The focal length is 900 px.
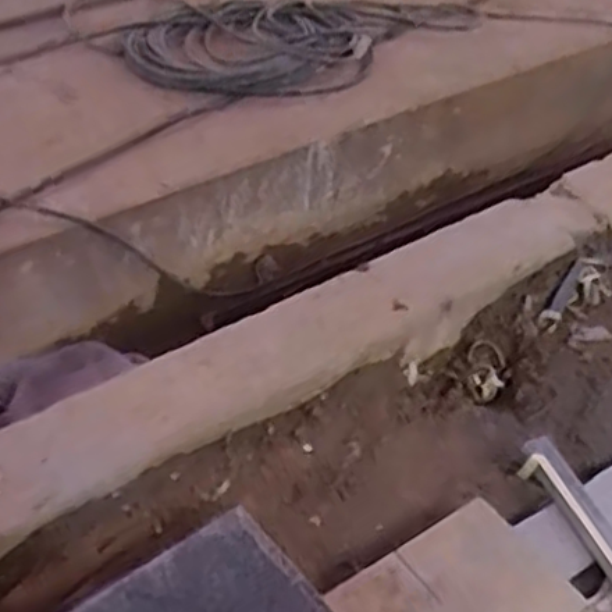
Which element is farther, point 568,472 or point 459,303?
point 459,303

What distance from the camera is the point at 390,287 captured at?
105.9 cm

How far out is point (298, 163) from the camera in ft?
4.498

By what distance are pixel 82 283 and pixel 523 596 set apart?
2.287 feet

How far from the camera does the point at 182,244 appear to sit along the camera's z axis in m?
1.298

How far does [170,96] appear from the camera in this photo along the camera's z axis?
138.1 cm

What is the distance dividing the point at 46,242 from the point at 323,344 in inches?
15.54

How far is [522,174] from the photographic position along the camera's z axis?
1.725 m

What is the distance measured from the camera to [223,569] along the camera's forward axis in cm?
75.6

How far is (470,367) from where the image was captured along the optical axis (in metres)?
1.117

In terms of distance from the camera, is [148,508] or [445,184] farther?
[445,184]

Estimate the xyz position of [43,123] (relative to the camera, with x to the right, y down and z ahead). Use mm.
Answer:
(-399, -279, 1388)

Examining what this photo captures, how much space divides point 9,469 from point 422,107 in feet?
3.011

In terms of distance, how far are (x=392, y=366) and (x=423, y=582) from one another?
33.4 centimetres

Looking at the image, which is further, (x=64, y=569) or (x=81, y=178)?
(x=81, y=178)

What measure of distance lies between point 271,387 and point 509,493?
0.269 m

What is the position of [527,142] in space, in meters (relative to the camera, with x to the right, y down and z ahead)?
(0.421, -0.310, 1.689)

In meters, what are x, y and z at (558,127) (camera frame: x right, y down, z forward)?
(0.485, -0.343, 1.706)

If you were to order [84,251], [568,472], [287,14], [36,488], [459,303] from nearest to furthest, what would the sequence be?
1. [36,488]
2. [568,472]
3. [459,303]
4. [84,251]
5. [287,14]

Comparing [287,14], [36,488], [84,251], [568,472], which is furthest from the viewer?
[287,14]

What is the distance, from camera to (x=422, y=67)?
1495 mm

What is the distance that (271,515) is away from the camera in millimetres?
868

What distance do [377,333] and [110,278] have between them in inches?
17.35
